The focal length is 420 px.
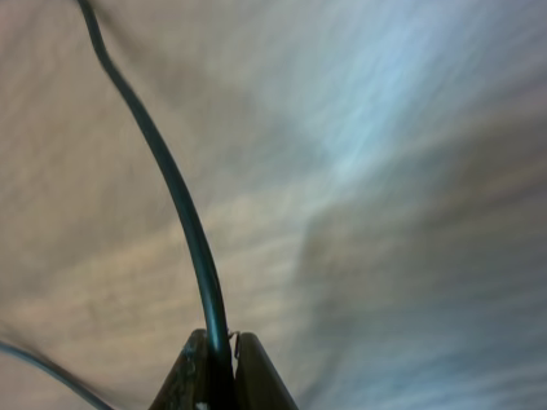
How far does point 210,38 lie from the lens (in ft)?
0.48

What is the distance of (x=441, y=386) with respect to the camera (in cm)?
14.2

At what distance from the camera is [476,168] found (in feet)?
0.42

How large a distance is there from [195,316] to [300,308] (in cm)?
4.5

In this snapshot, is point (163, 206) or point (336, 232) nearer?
point (336, 232)

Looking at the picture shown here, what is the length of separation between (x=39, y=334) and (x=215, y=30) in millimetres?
173

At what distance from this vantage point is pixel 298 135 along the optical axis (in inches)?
5.61

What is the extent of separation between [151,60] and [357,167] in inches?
3.41

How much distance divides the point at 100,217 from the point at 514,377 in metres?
0.16

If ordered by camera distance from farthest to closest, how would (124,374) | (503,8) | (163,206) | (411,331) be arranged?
(124,374)
(163,206)
(411,331)
(503,8)

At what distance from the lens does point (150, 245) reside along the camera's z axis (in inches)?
6.73

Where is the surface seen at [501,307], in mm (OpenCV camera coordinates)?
(68, 30, 132)

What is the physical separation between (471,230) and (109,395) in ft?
0.57

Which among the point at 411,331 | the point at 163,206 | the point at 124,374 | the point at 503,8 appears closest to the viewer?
the point at 503,8

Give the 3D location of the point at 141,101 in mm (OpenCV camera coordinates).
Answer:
(-52, -41, 160)

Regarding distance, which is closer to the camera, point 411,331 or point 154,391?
point 411,331

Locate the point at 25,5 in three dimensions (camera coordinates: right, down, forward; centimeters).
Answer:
(-10.8, -8.7, 17.1)

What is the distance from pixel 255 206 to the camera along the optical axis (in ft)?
0.50

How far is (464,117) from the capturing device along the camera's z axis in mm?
126

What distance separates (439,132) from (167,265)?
0.366 ft

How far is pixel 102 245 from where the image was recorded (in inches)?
7.08

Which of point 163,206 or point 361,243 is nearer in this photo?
point 361,243

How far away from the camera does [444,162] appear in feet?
0.42
